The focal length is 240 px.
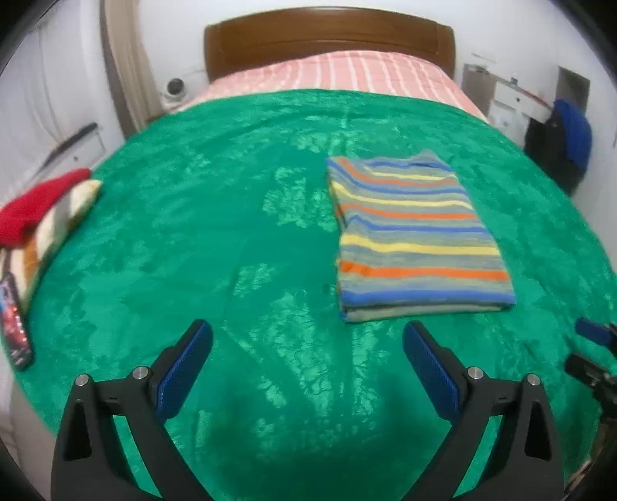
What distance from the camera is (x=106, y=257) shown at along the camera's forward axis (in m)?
0.235

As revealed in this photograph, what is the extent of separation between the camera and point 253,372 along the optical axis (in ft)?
0.500

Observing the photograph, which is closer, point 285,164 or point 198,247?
point 198,247

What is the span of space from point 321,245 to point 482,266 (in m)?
0.171

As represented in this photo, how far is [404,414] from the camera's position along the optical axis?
0.125 metres

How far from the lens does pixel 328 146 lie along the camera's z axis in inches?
15.33

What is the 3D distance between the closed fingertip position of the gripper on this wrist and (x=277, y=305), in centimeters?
6.4

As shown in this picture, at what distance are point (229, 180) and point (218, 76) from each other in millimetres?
1684

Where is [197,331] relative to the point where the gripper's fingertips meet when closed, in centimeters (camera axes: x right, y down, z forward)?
(-4.7, -0.1, -3.9)

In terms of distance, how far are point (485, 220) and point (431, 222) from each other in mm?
101

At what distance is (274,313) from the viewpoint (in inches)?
7.27

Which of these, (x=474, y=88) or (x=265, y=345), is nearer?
(x=265, y=345)

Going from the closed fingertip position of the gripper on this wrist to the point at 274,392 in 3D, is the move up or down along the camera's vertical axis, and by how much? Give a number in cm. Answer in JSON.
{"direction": "down", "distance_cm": 6.0}

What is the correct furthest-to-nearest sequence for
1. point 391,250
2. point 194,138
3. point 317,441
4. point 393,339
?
point 194,138
point 391,250
point 393,339
point 317,441

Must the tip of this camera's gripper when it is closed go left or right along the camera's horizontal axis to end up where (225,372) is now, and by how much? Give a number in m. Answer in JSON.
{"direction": "left", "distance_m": 0.059}

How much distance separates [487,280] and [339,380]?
0.170m

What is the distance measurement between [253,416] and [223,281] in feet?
0.394

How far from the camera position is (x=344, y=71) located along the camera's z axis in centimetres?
100.4

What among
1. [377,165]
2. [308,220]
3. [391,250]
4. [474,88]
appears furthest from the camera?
[474,88]

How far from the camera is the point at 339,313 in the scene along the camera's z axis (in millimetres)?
182

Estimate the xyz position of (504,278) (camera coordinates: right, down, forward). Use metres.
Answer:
(0.204, 0.025, 0.180)

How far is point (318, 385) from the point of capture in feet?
0.476

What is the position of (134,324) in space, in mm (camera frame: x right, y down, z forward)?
(-163, 66, 175)

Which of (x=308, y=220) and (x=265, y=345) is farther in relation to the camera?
(x=308, y=220)

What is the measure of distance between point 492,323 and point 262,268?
0.222 meters

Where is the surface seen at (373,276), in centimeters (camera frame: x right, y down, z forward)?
(5.6, 1.9, 19.4)

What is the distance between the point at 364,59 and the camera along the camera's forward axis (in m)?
0.994
